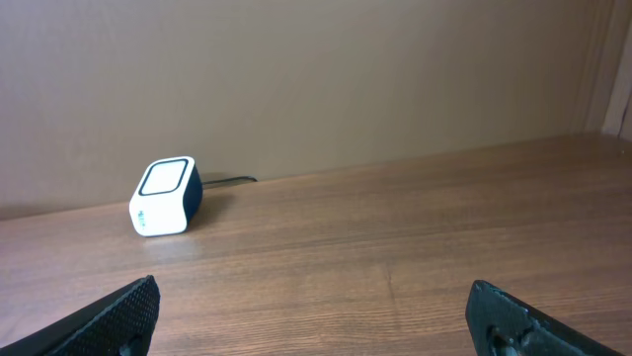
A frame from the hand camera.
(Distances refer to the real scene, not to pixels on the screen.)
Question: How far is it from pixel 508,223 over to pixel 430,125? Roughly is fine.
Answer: 26 cm

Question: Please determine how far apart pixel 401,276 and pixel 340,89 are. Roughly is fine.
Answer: 35 cm

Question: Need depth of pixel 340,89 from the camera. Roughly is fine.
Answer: 57 cm

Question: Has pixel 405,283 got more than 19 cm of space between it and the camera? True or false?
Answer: true

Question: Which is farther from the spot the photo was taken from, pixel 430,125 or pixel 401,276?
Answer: pixel 430,125

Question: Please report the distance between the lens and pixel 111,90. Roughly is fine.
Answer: 57 cm

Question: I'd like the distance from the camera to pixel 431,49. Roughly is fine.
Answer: 55 cm

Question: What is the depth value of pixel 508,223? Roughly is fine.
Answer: 40 cm

